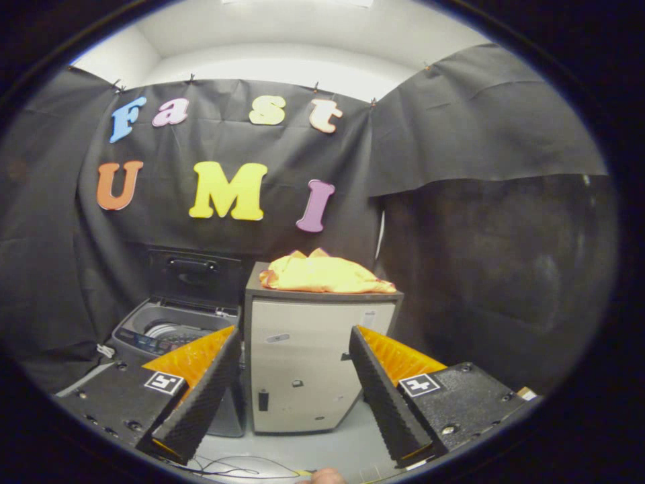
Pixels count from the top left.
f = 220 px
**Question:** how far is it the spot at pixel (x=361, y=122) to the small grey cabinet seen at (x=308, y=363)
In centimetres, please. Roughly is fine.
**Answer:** 129 centimetres

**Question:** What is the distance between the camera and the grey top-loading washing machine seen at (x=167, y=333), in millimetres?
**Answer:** 546 millimetres

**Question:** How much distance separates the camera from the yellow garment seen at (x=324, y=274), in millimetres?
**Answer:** 474 millimetres

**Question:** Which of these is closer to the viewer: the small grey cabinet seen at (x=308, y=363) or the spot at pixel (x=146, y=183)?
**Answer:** the small grey cabinet seen at (x=308, y=363)

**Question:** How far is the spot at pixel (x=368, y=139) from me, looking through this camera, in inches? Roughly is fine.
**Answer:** 42 inches

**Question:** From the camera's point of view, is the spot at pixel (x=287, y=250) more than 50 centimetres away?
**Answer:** yes

